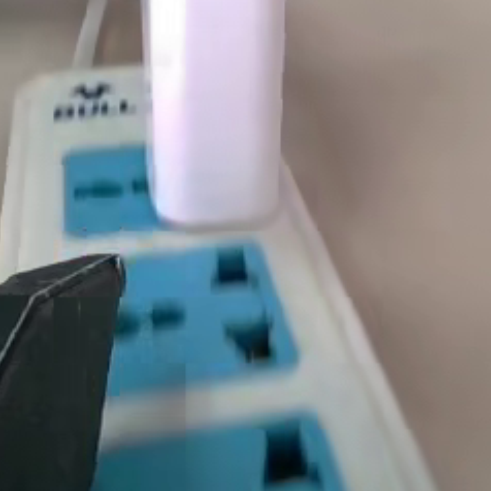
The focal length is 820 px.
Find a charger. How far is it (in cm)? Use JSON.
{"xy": [211, 75], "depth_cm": 14.9}
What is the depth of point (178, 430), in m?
0.123
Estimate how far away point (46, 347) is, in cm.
7.5
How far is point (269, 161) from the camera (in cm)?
16.2
